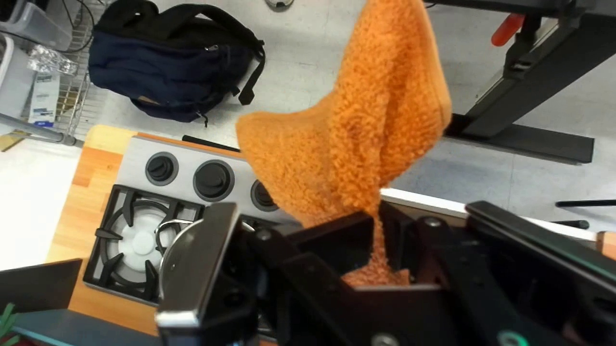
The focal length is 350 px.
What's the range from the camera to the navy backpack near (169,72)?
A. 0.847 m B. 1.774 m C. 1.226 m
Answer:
A. 0.847 m
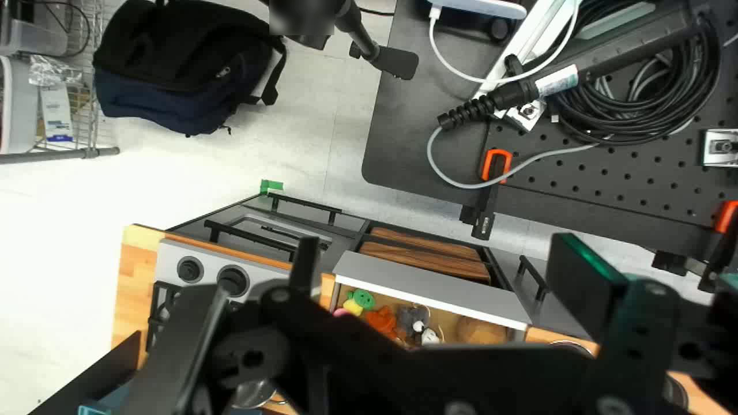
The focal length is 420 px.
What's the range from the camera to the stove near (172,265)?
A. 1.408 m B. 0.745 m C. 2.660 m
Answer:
B. 0.745 m
